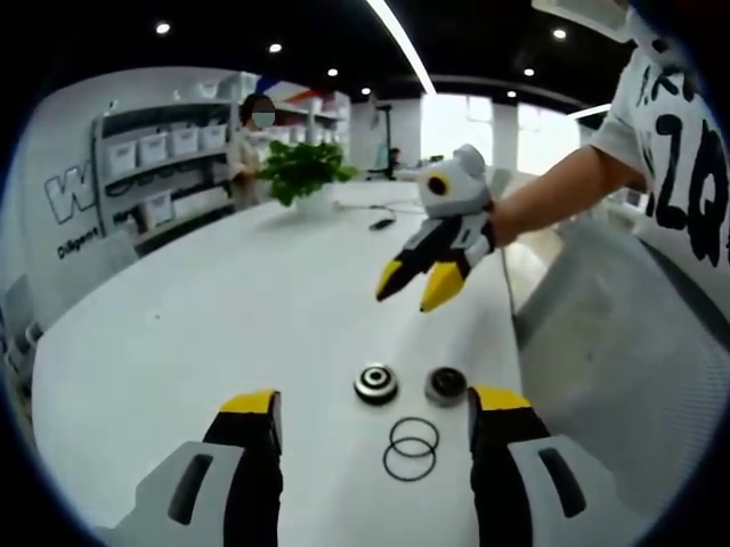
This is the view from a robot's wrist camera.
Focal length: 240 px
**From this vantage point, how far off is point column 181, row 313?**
Roughly 34.6 centimetres.

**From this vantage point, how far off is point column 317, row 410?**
Roughly 20.9 centimetres.

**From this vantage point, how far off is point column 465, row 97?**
Roughly 357.1 centimetres.

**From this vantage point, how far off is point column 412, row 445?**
Roughly 17.5 centimetres.

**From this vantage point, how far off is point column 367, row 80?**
Roughly 383.4 centimetres.

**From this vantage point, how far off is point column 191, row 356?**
Roughly 25.9 centimetres.

